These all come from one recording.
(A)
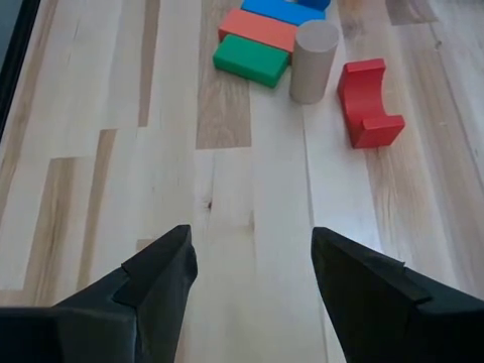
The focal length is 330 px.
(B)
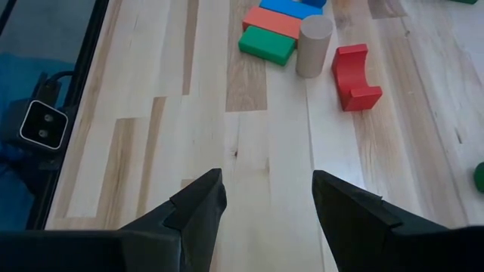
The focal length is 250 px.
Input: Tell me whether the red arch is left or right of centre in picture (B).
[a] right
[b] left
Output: a
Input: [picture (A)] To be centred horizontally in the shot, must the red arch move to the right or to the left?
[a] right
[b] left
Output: b
